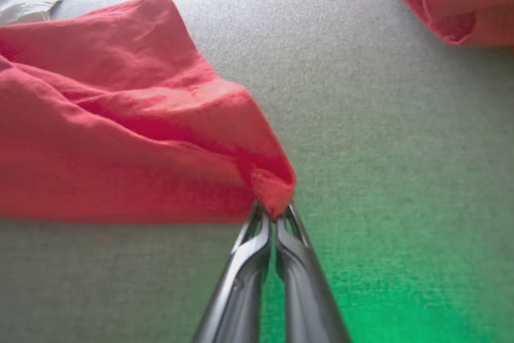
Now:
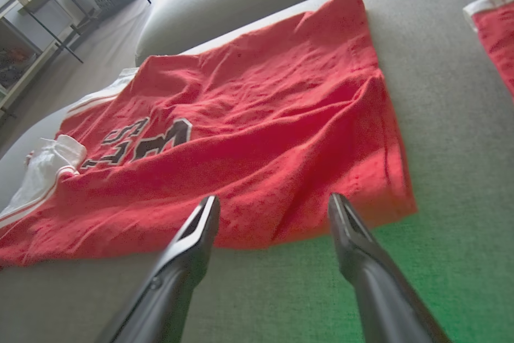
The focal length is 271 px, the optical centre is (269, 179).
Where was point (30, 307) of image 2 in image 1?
out of view
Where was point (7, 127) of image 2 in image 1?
out of view
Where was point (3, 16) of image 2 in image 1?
out of view
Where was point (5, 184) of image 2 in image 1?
out of view
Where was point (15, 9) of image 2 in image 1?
out of view
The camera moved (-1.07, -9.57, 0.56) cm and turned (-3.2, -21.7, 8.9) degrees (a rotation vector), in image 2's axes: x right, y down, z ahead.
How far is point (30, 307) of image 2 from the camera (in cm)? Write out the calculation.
In image 1: out of view, so can't triangulate
Estimated depth ≈ 22.2 cm
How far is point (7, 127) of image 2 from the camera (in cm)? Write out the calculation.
In image 1: out of view, so can't triangulate
Estimated depth ≈ 197.4 cm
